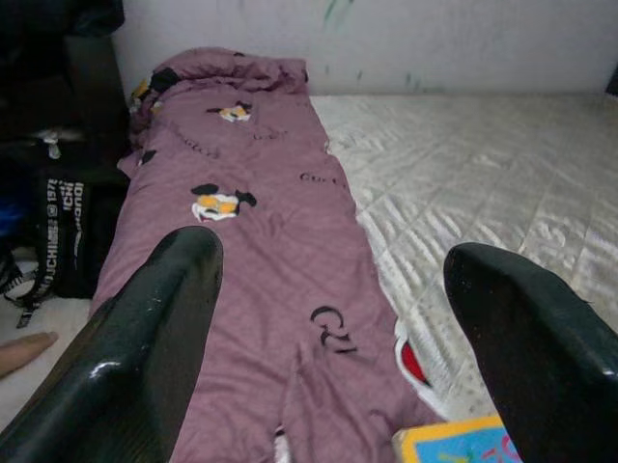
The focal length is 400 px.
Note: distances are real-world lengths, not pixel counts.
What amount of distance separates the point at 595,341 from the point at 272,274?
21.48 inches

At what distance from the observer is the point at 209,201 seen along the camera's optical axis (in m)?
0.77

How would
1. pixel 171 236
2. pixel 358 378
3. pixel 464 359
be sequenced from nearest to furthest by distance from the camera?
pixel 171 236, pixel 358 378, pixel 464 359

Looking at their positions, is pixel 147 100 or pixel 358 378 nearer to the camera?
pixel 358 378

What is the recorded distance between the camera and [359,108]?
1.30 m

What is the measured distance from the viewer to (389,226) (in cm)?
76.3

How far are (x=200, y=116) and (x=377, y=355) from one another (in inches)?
34.17

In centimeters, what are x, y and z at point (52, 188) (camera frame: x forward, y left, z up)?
(97.6, 65.6, 10.4)

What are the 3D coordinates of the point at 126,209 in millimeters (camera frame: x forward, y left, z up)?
(756, 363, 39)

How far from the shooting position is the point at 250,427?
0.40 metres

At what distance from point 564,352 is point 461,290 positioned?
3.5 centimetres

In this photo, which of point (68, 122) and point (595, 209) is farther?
point (68, 122)

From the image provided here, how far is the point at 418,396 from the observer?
0.43 metres

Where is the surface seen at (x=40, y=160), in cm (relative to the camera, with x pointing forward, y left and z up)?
(100.8, 71.0, 18.1)

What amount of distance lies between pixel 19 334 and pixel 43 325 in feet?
0.18

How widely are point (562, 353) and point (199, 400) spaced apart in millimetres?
432

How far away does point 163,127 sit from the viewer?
3.354 feet

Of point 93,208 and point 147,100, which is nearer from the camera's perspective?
point 93,208

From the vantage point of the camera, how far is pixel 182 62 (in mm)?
1226

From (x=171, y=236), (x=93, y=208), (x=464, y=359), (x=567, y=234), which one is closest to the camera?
(x=171, y=236)

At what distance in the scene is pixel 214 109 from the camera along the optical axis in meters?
1.14

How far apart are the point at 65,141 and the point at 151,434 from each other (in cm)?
115.5

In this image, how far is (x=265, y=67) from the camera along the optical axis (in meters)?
1.25
